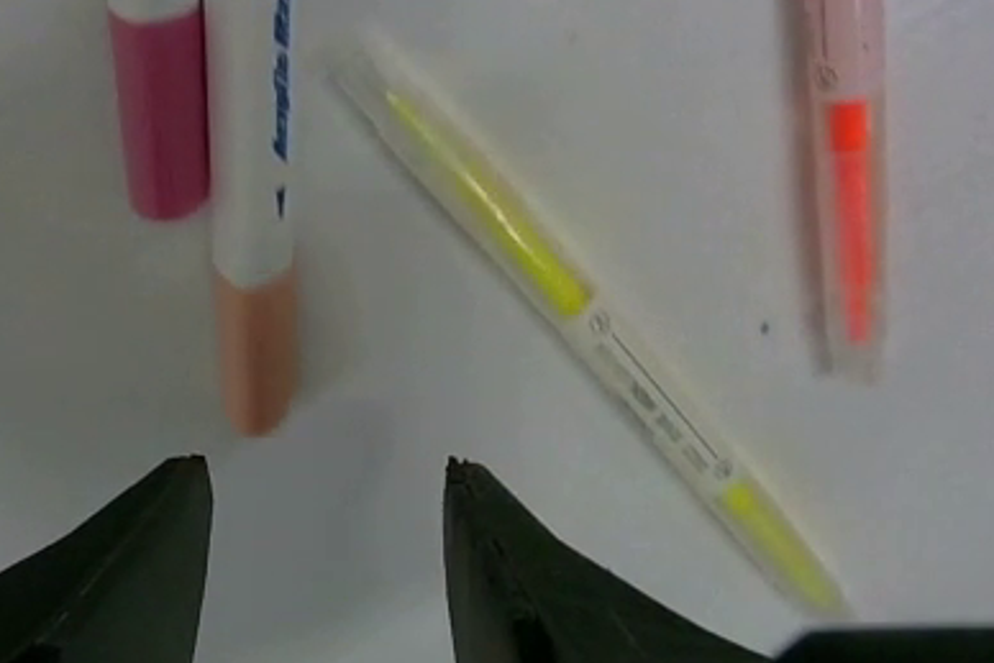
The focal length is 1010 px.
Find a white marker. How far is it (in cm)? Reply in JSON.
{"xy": [260, 101], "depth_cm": 14.8}
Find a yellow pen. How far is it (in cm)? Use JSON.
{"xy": [436, 149], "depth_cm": 15.5}
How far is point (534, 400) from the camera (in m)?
0.181
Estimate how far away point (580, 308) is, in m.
0.169
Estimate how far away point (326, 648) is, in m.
0.217
